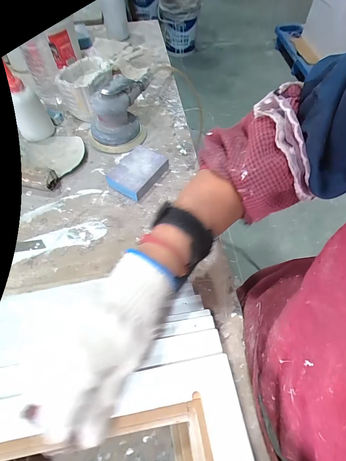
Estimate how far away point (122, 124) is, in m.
0.48
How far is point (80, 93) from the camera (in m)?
0.52
